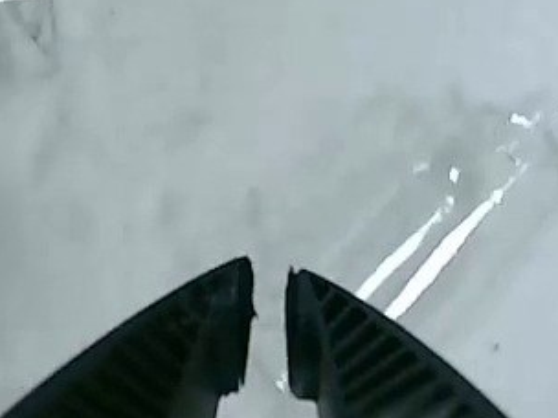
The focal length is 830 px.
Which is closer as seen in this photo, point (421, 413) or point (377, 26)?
point (421, 413)

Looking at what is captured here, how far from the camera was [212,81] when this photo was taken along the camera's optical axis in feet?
0.773

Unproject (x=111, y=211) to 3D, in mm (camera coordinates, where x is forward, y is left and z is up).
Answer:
(212, 43, -1)

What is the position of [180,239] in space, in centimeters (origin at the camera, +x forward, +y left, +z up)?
(21.8, 2.6, -0.8)

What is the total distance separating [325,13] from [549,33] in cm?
9.8

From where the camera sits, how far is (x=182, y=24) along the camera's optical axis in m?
0.237

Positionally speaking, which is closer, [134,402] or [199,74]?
[134,402]

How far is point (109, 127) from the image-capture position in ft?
0.715

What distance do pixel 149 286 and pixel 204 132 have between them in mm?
47

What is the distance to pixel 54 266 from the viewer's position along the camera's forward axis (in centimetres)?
20.2

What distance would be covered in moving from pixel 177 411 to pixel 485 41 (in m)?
0.219

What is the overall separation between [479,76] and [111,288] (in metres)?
0.149

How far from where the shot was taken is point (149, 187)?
0.716ft

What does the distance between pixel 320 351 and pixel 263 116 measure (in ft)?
0.425

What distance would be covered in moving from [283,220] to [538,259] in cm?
9.2

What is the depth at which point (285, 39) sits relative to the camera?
251 millimetres

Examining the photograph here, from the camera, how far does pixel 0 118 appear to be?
20.5 cm

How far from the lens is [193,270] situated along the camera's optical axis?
0.714ft

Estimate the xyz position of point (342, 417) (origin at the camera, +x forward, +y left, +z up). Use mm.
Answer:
(103, -8, -25)

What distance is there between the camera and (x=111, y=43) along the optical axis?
22.5 centimetres
